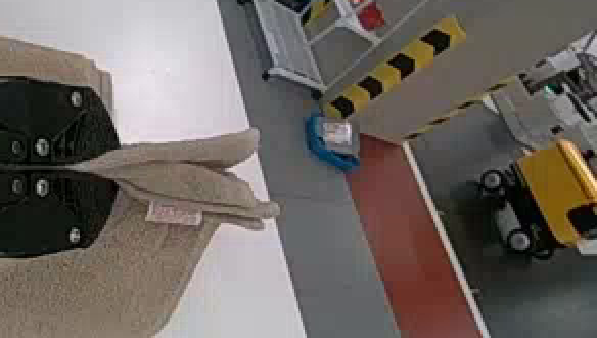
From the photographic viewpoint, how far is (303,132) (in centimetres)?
223.2

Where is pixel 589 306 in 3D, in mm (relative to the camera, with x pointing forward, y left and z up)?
(4405, -2761, -1303)

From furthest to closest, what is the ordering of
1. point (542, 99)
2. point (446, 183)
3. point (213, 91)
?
point (542, 99) > point (446, 183) > point (213, 91)

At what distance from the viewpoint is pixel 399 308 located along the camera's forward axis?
209.7 centimetres

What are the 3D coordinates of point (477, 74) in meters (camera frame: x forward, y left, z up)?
(2.455, -0.960, 0.509)

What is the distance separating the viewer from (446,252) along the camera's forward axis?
2.769 metres

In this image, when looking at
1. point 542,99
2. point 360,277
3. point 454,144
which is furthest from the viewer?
point 542,99

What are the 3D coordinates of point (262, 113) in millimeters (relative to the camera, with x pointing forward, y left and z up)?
(2042, 169, 255)

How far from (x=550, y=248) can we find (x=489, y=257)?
0.888 m

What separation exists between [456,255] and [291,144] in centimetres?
143.3

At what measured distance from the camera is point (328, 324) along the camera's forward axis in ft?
5.535

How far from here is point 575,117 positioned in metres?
7.927

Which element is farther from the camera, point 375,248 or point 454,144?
point 454,144

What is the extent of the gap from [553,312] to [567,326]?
194 mm

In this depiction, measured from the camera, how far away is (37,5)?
37.7 cm

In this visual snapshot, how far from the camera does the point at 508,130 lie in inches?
229.40

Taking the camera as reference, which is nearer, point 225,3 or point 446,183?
point 225,3

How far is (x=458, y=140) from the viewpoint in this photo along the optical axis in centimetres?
411.8

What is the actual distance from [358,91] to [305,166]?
55.7 cm

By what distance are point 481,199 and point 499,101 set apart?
2.785m

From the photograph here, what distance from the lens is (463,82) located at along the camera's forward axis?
8.155ft

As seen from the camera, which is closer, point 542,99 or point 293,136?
point 293,136

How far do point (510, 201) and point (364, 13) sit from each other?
2.593 m
